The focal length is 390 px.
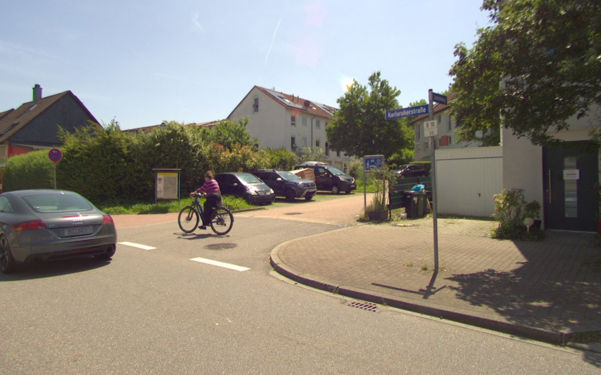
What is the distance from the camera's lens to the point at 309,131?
5221 centimetres

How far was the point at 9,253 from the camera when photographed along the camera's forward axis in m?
5.91

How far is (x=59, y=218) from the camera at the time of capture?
560cm

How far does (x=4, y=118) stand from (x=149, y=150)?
3291 cm

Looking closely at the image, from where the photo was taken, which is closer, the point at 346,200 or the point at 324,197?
the point at 346,200

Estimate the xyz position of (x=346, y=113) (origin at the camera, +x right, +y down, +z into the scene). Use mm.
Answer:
(5173, -8260, 44136)

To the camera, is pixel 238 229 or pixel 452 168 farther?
pixel 452 168

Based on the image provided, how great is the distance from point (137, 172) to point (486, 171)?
582 inches

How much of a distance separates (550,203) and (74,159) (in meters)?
18.3

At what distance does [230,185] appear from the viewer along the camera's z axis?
1021cm

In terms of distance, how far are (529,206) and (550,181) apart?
2.65 ft

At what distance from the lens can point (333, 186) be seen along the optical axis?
956 inches

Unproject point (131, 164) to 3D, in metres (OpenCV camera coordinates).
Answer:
(-7.92, -1.03, 17.61)

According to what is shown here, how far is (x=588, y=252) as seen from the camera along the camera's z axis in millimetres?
7238

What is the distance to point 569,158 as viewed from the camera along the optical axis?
9476mm

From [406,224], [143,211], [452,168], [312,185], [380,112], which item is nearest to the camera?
[406,224]

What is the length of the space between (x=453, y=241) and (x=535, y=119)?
3422mm

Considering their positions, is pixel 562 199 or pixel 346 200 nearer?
pixel 562 199

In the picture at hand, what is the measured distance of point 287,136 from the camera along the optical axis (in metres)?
48.6

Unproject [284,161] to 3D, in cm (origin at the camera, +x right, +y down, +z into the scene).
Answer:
(-106, -168, 2568)

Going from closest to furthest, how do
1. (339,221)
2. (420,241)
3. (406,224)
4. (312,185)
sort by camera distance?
(420,241) → (406,224) → (339,221) → (312,185)

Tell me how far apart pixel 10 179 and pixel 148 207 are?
13.7 metres

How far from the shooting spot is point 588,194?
30.3 ft
